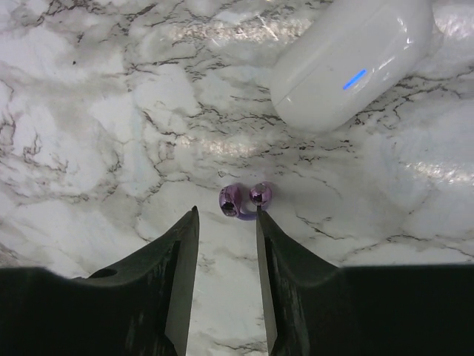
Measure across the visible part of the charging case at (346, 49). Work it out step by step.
True span ≈ 3.9 cm
Endpoints: (317, 20), (386, 90)
Span in the image = √((386 − 317)² + (90 − 20)²) = 98 px
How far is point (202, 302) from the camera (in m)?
0.226
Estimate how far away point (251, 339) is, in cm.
22.2
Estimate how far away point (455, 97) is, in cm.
12.1
